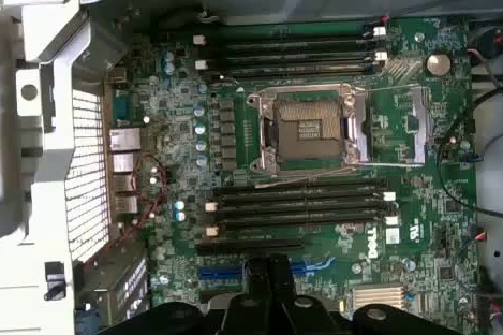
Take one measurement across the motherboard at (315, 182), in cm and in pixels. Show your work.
True size: about 27.0 cm
Endpoints: (115, 189), (437, 178)
Size in the image = sqrt((437 - 115)^2 + (189 - 178)^2) = 322 px
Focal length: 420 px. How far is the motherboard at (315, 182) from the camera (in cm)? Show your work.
Depth = focal length * true size / size in the image = 420 * 27.0 / 322 = 35.2 cm
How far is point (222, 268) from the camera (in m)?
0.36
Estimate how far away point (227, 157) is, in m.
0.35
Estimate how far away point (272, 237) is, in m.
0.36
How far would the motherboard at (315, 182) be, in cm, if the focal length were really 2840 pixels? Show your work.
Depth = focal length * true size / size in the image = 2840 * 27.0 / 322 = 238.1 cm
